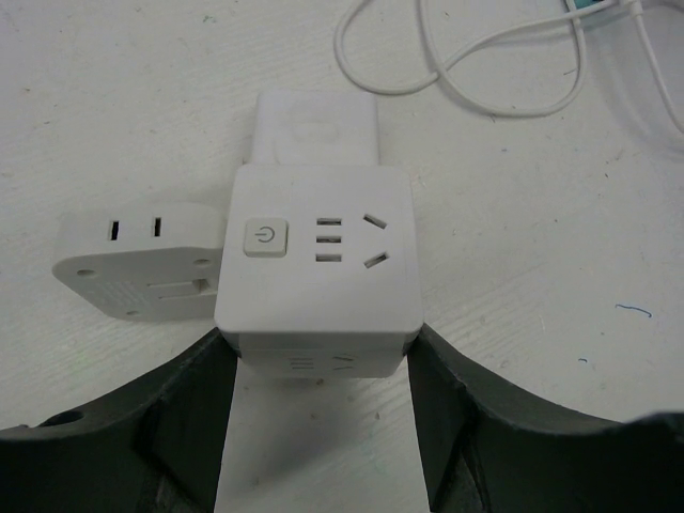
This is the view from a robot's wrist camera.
Question: how far away is the socket near (315, 263) from the camera in this shot
Answer: About 12.1 centimeters

Question: I'm checking: the surface at (43, 170) further than 50 centimeters from the camera?
Answer: No

Question: Can you measure the white plug block near (317, 126) to the socket near (315, 263)?
Answer: About 7.6 centimeters

Question: please estimate depth for the white plug block near (317, 126)
Answer: About 17.2 centimeters

